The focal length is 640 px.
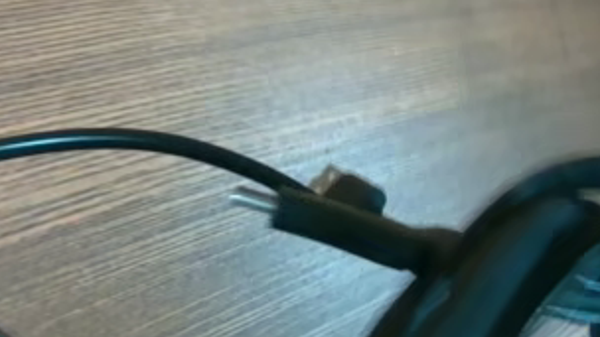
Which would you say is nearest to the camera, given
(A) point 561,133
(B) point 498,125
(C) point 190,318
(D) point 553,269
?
(D) point 553,269

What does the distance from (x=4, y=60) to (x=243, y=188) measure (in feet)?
0.344

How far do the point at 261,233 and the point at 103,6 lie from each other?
114 millimetres

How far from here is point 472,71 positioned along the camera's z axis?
1.269ft

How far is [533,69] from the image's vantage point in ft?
1.387

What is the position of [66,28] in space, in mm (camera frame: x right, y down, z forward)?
(-90, -53, 255)

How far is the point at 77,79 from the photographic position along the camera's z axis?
25.4cm

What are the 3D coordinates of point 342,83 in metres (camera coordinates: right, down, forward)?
(0.022, -0.042, 0.328)

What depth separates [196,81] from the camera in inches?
11.10

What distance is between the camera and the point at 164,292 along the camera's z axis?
25.6 centimetres

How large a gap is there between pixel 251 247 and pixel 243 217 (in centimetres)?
1.3

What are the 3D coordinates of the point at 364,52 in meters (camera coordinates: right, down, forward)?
(0.034, -0.061, 0.340)

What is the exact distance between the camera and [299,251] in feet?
0.965

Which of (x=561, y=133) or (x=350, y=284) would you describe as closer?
(x=350, y=284)

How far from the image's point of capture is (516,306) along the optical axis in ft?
0.325

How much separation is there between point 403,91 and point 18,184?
0.201 metres

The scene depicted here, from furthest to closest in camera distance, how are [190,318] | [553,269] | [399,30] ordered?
1. [399,30]
2. [190,318]
3. [553,269]

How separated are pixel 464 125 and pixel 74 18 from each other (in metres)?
0.220

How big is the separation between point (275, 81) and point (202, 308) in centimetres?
11.0

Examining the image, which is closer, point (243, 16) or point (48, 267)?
point (48, 267)

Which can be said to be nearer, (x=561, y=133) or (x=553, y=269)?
(x=553, y=269)

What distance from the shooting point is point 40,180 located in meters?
0.239

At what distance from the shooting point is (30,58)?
0.806ft
